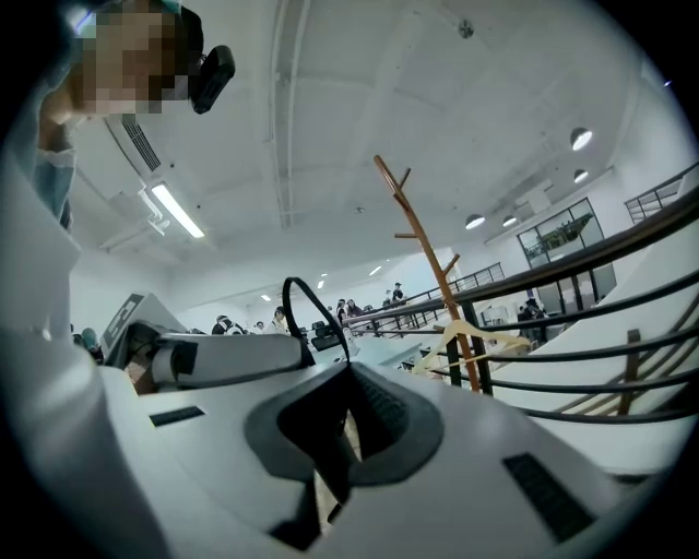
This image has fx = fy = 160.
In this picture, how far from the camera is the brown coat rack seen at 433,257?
~0.54 m
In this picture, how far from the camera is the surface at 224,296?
~3.03 m
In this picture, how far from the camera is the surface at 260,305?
~5.37 m
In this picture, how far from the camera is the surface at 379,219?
~3.85 m
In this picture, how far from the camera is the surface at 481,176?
~3.14 m
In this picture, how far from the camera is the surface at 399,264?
~5.52 m
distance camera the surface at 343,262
~3.72 m
